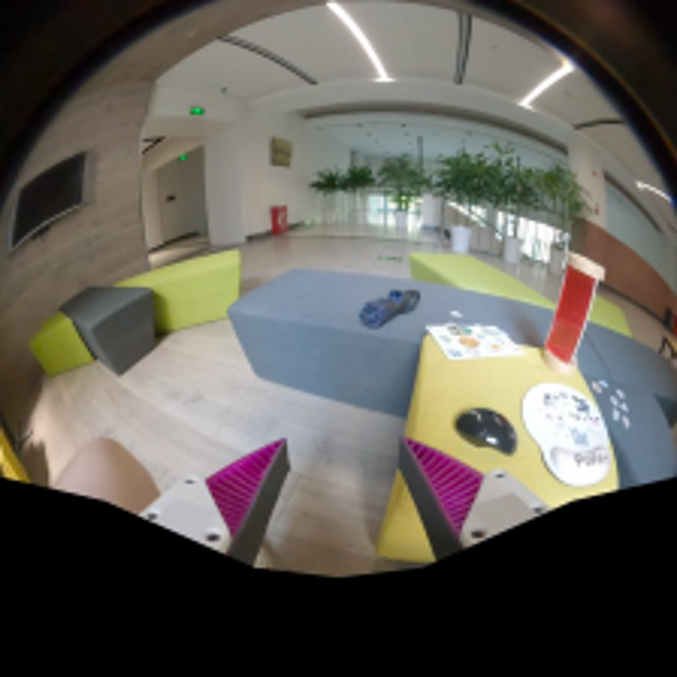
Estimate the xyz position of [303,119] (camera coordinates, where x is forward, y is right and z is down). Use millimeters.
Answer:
(4921, -899, -5559)

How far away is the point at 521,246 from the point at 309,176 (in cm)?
526.3

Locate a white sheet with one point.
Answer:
(469, 343)

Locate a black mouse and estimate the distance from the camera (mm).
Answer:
[488, 433], 296 mm

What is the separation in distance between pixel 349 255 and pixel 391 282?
7.912 feet

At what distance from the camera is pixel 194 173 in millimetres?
5065

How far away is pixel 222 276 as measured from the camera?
4.733 feet

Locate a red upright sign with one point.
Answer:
(572,309)

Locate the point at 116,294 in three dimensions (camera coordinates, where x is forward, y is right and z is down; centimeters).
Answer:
(117.6, -138.7, -26.9)

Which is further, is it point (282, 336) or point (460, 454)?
point (282, 336)

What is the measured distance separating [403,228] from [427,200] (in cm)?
87.4

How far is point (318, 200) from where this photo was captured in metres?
6.136

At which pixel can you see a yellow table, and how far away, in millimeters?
(485, 388), 409 millimeters

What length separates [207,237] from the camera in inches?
224.50

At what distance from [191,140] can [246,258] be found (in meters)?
3.781

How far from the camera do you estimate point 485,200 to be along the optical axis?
3299 millimetres

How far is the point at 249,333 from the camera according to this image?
908 mm

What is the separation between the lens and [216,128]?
3.518 m

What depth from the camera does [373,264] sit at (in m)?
2.906

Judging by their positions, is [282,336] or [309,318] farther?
[282,336]

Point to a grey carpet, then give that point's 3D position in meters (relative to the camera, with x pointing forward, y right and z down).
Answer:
[318,327], at (0.756, -0.058, -0.029)

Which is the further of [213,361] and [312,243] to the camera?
[312,243]

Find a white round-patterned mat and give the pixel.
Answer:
[566, 427]
